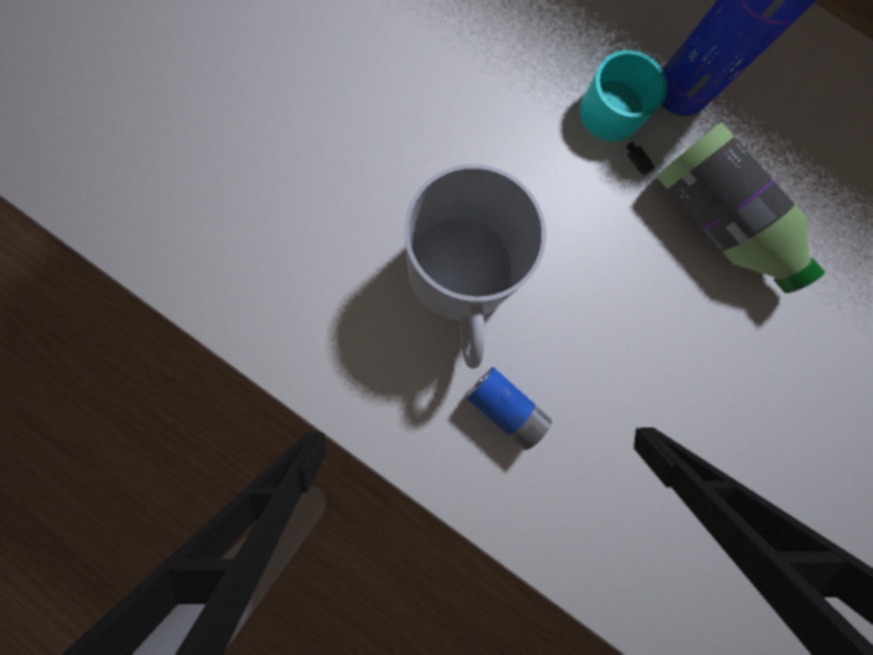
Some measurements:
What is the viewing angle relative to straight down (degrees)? 9
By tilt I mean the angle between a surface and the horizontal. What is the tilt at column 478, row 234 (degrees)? 0
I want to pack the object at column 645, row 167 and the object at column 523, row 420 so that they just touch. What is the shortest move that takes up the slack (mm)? 227
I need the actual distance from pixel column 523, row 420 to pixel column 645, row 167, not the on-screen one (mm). 256
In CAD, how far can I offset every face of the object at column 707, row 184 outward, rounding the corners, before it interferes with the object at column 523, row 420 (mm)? 207
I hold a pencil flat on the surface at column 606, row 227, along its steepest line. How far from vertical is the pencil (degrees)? 90
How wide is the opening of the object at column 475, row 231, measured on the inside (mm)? 88
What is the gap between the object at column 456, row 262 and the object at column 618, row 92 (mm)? 130
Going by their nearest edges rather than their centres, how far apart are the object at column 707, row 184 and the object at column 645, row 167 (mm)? 7
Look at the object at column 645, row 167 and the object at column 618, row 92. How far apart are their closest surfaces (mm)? 6
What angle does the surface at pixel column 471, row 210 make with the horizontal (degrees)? 89
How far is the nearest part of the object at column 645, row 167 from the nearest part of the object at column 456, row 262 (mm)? 142
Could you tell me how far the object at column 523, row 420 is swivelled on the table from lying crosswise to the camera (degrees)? 42
